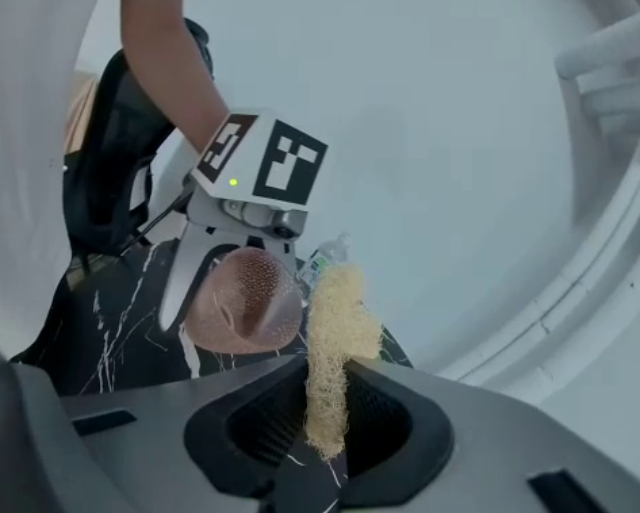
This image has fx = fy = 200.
Operator: Who is nearer to the camera, the pale loofah sponge @ (333, 335) or the point at (269, 72)? Reply in plain English.
Robot: The pale loofah sponge @ (333, 335) is in front.
Operator: So how far is the point at (199, 313) from the pale loofah sponge @ (333, 335), in metres? Reply in plain English.
Robot: Looks like 0.113 meters.
Operator: Are the camera and the point at (248, 87) separated by more than 1 meter? Return a boolean.
Robot: False
